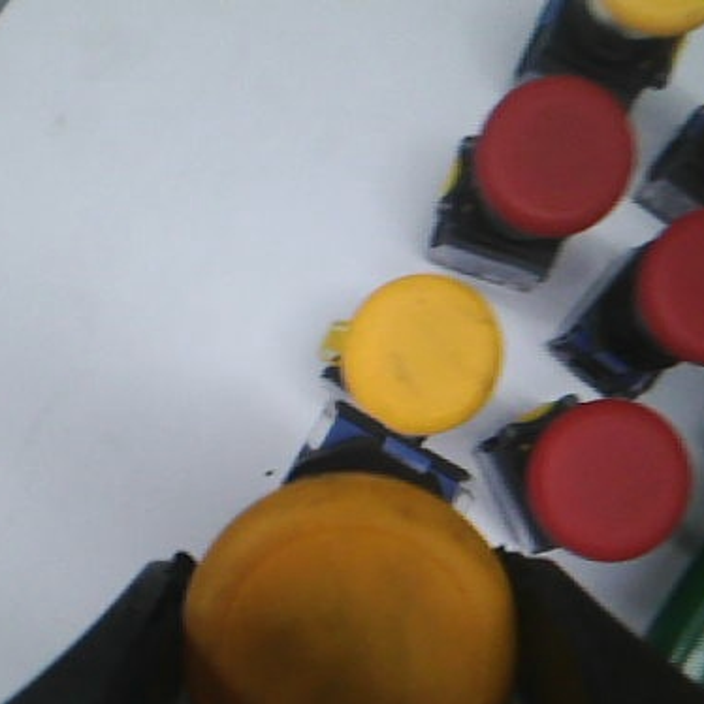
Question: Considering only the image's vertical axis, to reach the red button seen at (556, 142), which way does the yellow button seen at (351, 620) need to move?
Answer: Up.

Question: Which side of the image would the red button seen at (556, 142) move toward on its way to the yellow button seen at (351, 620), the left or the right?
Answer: Left.

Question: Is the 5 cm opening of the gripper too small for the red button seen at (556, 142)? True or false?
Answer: False.

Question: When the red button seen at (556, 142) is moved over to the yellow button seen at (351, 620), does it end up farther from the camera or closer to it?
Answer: Closer.

